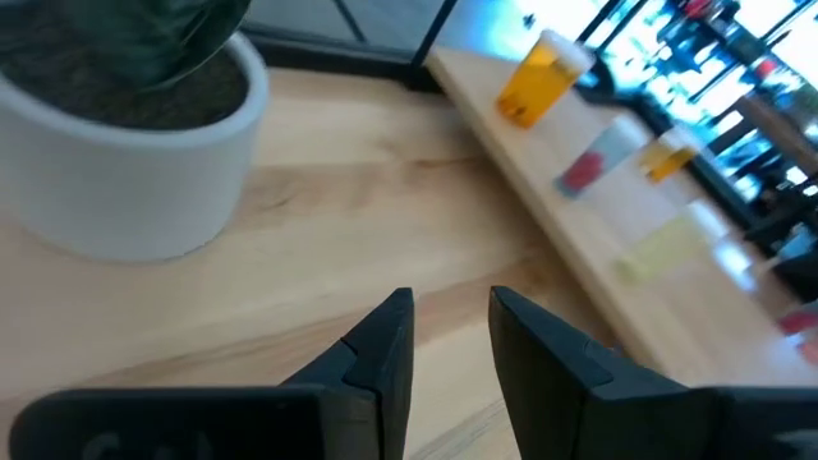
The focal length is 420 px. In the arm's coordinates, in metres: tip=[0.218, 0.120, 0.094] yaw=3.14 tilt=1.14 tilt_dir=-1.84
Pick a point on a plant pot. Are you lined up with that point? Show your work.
Plant pot: at (123, 193)
Spot straight below the gripper: (319, 414)
Error right in the picture ≈ -0.094 m
Error up in the picture ≈ 0.046 m
Picture right, in the arm's axes = (cos(yaw), sin(yaw)) = (cos(3.14), sin(3.14)) = (-1.000, 0.002)
Picture up, in the arm's axes = (-sin(yaw), cos(yaw)) = (-0.002, -1.000)
Move = error right × picture right + error up × picture up = -0.094 × (-1.000, 0.002) + 0.046 × (-0.002, -1.000) = (0.094, -0.046) m
Target = tip + move = (0.218, 0.120) + (0.094, -0.046) = (0.312, 0.074) m
Distance to move = √(0.094² + (-0.046)²) = 0.105 m
Lined up (within 0.02 m)? 0.105 ≥ 0.02, so no
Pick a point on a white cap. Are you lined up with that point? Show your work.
White cap: at (578, 58)
Spot straight below the gripper: (319, 414)
Error right in the picture ≈ 0.114 m
Error up in the picture ≈ 0.225 m
Picture right, in the arm's axes = (cos(yaw), sin(yaw)) = (cos(3.14), sin(3.14)) = (-1.000, 0.002)
Picture up, in the arm's axes = (-sin(yaw), cos(yaw)) = (-0.002, -1.000)
Move = error right × picture right + error up × picture up = 0.114 × (-1.000, 0.002) + 0.225 × (-0.002, -1.000) = (-0.114, -0.225) m
Target = tip + move = (0.218, 0.120) + (-0.114, -0.225) = (0.104, -0.105) m
Distance to move = √((-0.114)² + (-0.225)²) = 0.252 m
Lined up (within 0.02 m)? 0.252 ≥ 0.02, so no
